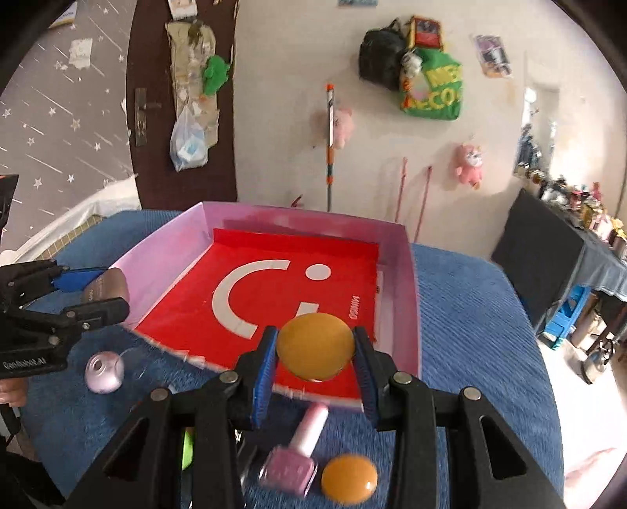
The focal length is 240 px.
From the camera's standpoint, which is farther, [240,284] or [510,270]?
[510,270]

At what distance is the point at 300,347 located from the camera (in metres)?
0.108

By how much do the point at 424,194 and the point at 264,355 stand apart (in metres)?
1.389

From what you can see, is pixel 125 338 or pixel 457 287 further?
pixel 457 287

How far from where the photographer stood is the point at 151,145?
746 millimetres

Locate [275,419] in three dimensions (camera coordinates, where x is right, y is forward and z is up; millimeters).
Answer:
(-31, 164, -118)

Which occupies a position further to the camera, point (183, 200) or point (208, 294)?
point (183, 200)

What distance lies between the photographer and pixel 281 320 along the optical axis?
25.1cm

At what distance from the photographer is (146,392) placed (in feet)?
0.539

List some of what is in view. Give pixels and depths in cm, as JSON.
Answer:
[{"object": "orange disc", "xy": [316, 345], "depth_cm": 10.8}]

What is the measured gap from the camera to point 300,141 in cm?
125.6

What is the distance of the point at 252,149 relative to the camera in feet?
4.437

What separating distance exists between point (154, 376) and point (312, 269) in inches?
9.20

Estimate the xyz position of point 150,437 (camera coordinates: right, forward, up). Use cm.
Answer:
(-4.4, 4.2, -4.5)

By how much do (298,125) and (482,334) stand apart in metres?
1.363

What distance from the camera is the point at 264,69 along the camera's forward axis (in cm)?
101.6

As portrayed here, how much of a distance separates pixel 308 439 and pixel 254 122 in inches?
61.06

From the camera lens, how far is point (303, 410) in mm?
172
